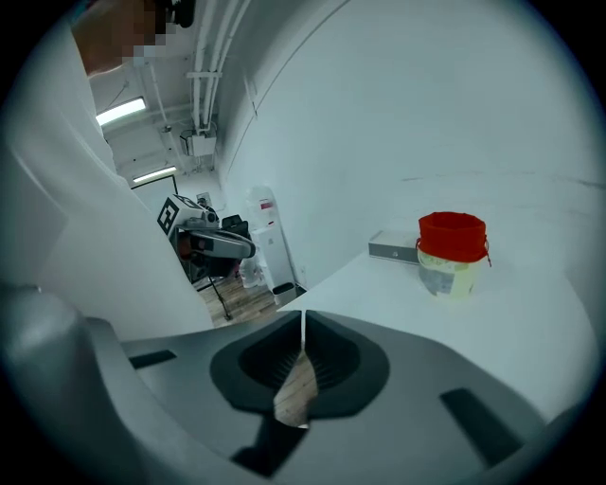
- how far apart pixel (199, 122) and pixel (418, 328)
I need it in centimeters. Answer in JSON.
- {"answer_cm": 302.9}
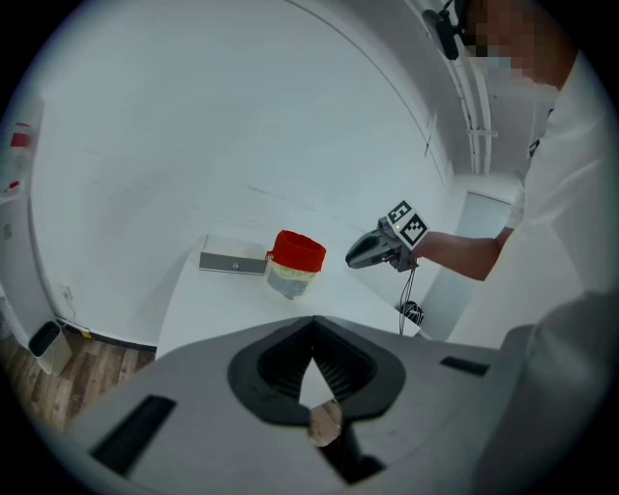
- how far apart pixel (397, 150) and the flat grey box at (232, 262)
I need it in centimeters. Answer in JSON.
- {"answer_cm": 121.3}
